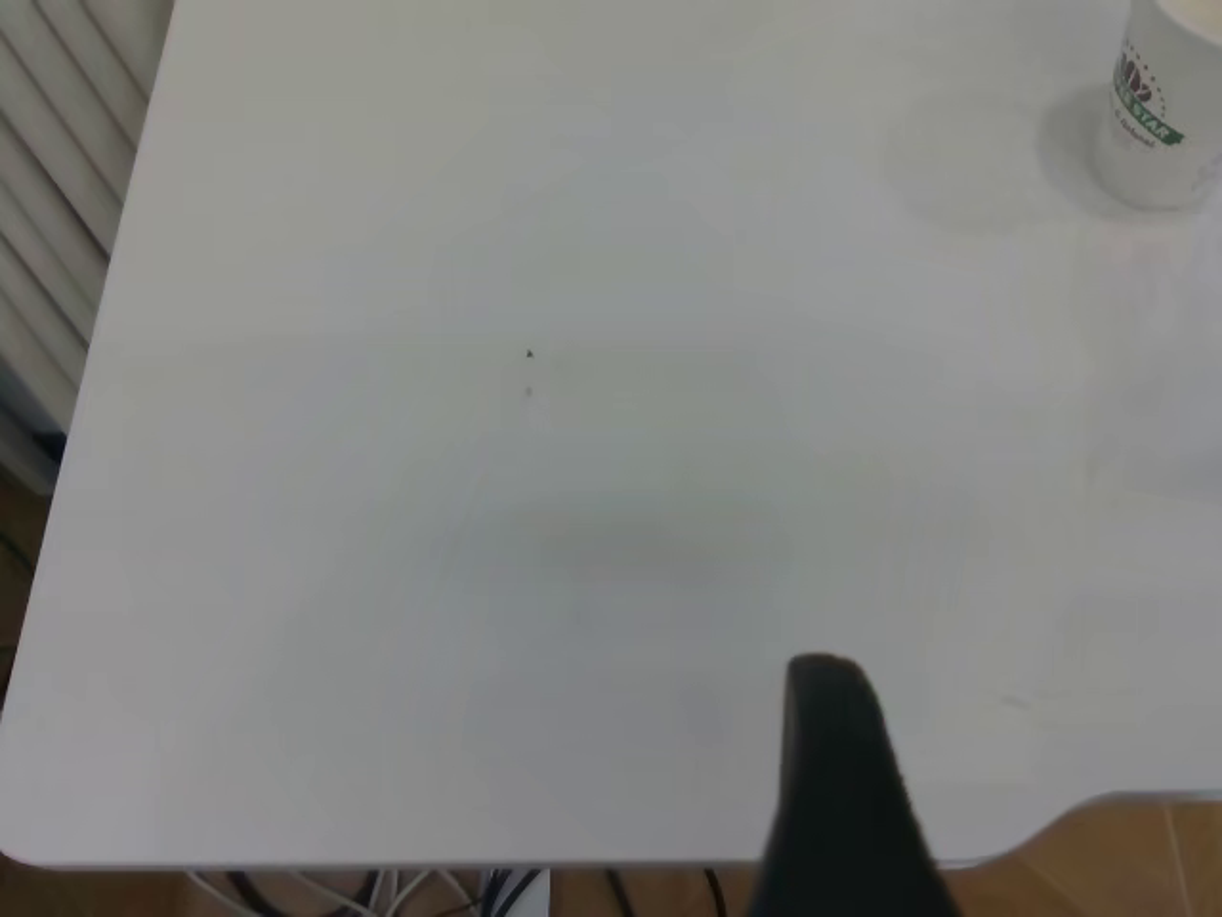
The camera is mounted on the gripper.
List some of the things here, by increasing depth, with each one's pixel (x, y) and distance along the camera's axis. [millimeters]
white paper cup: [1159, 140]; 529 mm
white radiator: [77, 77]; 796 mm

